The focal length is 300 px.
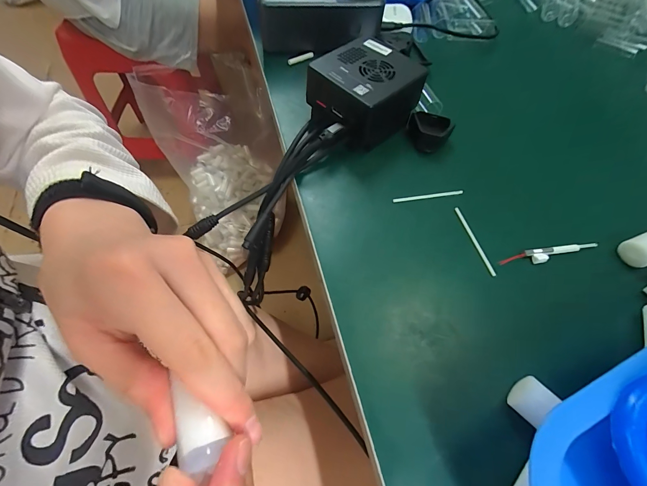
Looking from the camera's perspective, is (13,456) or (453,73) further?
(453,73)

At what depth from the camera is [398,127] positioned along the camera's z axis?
0.288 metres

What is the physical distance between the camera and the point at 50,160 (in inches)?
7.84

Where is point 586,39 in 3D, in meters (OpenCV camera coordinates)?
(0.341, -0.264, 0.393)

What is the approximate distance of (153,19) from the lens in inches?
27.32

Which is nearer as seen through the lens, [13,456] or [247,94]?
[13,456]

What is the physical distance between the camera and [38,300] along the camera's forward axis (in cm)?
24.7

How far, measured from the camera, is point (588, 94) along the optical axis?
40.6 centimetres

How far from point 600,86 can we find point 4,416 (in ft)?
2.281

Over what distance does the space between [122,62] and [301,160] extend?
84.6 centimetres

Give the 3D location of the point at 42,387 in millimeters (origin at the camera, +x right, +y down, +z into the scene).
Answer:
(-209, 107, 225)

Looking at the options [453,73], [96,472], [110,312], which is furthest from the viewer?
[453,73]

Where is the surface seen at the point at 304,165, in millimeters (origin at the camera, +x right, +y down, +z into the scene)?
(-16, -64, 251)

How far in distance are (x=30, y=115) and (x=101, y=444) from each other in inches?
10.22

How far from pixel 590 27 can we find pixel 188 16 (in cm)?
75.2

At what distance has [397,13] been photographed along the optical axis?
34.4cm

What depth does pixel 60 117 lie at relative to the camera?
235 mm

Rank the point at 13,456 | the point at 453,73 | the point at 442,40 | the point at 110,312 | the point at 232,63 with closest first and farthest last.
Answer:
1. the point at 110,312
2. the point at 13,456
3. the point at 442,40
4. the point at 453,73
5. the point at 232,63

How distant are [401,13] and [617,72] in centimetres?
29.3

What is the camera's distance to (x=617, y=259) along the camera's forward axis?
233mm

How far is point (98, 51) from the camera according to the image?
783 millimetres

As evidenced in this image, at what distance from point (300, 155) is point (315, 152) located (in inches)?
0.51

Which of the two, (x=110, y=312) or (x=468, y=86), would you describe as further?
(x=468, y=86)
